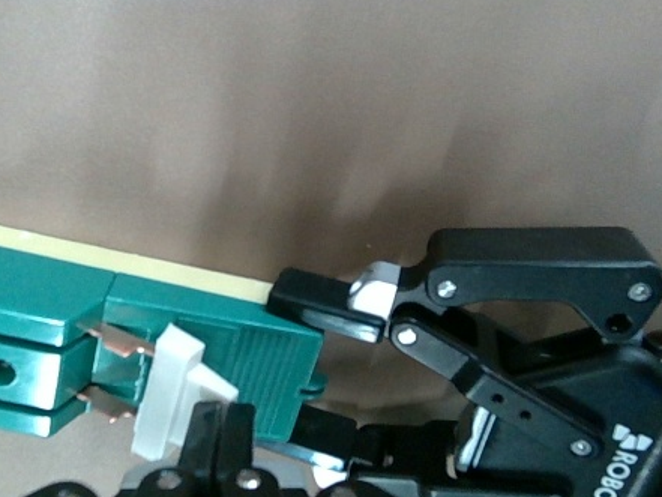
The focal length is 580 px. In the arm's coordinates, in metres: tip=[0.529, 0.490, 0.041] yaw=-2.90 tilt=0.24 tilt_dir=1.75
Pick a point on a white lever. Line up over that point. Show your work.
White lever: pixel (174, 389)
Going straight down, the gripper lands at: (230, 349)
Error right in the picture ≈ -0.013 m
Error up in the picture ≈ 0.015 m, after correcting for the viewing angle (in raw pixels, the point is below the landing spot)
Picture right, in the arm's axes = (cos(yaw), sin(yaw)) = (cos(-2.90), sin(-2.90)) = (-0.971, -0.239)
Picture up, in the arm's axes = (-sin(yaw), cos(yaw)) = (0.239, -0.971)
Move = error right · picture right + error up · picture up = -0.013 · (-0.971, -0.239) + 0.015 · (0.239, -0.971) = (0.016, -0.011) m
New position = tip + move = (0.529, 0.490) + (0.016, -0.011) = (0.545, 0.479) m
Distance to move = √(0.016² + (-0.011)²) = 0.019 m
Lined up to begin with (within 0.02 m)? 0.019 < 0.02, so yes
